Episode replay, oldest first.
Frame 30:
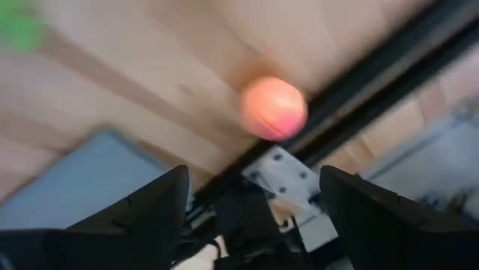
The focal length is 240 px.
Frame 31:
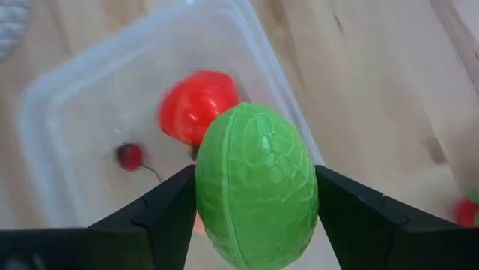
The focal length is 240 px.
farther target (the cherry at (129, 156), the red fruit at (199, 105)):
The cherry
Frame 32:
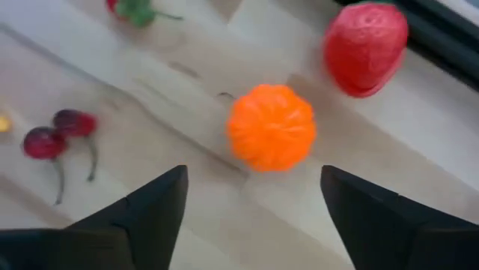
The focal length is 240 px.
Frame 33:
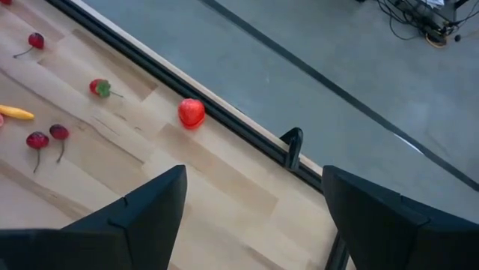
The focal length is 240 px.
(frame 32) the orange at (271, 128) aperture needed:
49 millimetres
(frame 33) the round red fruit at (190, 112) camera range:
379 millimetres
